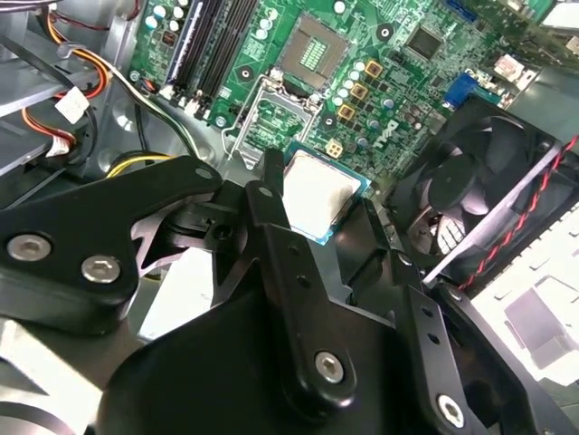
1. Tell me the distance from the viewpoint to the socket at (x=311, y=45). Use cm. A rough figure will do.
About 26 centimeters.
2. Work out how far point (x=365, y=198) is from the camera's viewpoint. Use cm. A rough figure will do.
About 15 centimeters.
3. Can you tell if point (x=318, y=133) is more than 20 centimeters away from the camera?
Yes.
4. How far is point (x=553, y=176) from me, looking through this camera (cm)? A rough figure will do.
About 16 centimeters.
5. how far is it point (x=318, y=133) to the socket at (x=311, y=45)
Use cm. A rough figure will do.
About 7 centimeters.
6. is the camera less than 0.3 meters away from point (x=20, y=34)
Yes.
